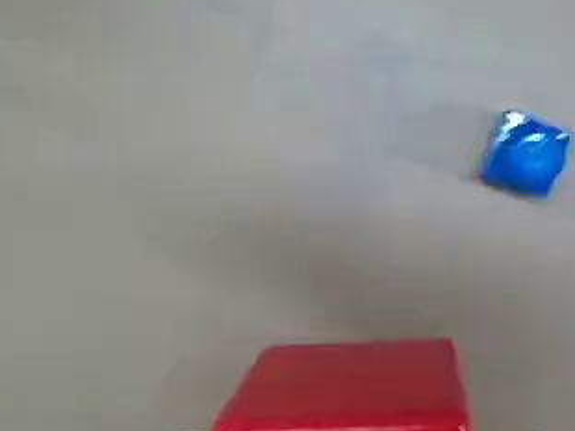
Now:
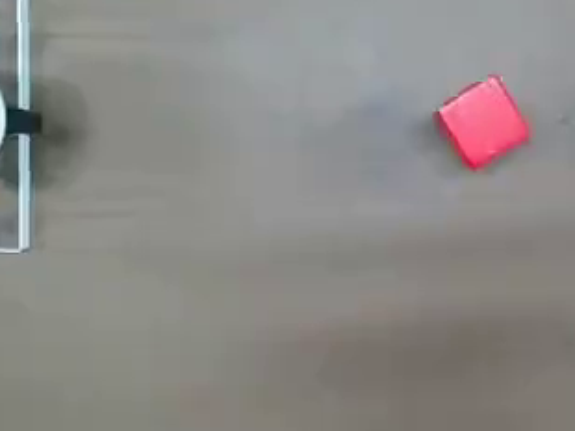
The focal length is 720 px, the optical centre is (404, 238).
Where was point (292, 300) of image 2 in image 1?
[117, 312]
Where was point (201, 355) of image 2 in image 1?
out of view
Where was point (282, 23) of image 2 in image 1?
out of view
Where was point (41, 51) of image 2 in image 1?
out of view
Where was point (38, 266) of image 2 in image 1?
out of view
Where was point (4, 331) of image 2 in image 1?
out of view
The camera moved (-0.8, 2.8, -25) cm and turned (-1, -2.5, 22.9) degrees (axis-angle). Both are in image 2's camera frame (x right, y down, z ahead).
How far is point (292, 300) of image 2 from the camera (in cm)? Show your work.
Match in image 1: (117, 312)
Lens distortion: small
Without the rotation = (117, 312) rotated by (1, 2.5, -22.9) degrees = (200, 396)
Shift in y = 396 - 300 = 96 px
Pixels from centre = 396 - 238 = 158 px
Depth = (focal length * move down - pixels from centre * move ahead) / shift = (720 * 2.8 - 158 * (-25)) / 96 = (2016 - (-3950)) / 96 = 5966 / 96 = 62.1 cm
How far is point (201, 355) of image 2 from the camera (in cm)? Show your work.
Match in image 1: out of view, so can't triangulate
Depth by eye: about 62.2 cm
